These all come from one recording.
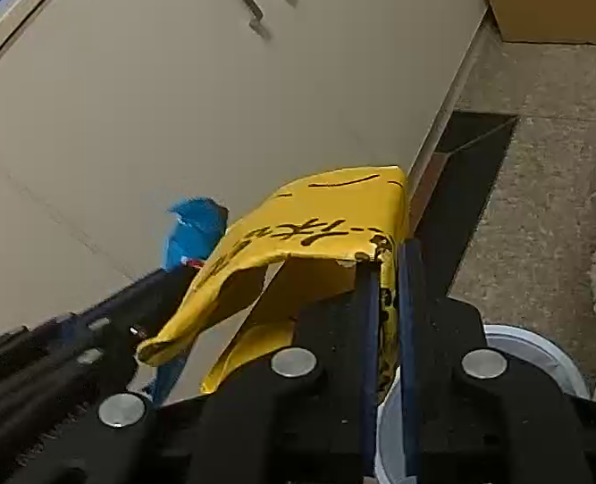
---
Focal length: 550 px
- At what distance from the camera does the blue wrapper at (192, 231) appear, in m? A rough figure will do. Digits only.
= 0.20
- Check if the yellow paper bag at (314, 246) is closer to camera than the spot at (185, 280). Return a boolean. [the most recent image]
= True
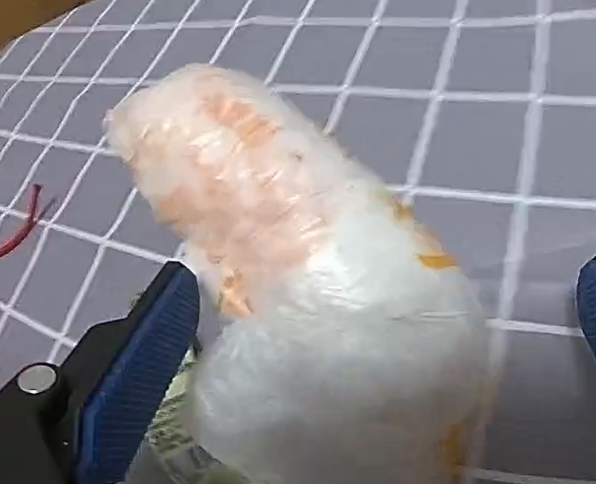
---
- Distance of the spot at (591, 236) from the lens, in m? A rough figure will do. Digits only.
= 0.13
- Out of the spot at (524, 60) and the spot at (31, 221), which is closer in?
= spot at (524, 60)
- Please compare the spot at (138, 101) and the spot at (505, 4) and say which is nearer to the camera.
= spot at (138, 101)
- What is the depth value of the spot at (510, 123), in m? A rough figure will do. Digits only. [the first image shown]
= 1.03
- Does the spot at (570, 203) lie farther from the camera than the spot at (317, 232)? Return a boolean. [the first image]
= True
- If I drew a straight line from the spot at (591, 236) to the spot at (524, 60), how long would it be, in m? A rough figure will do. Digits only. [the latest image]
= 0.07
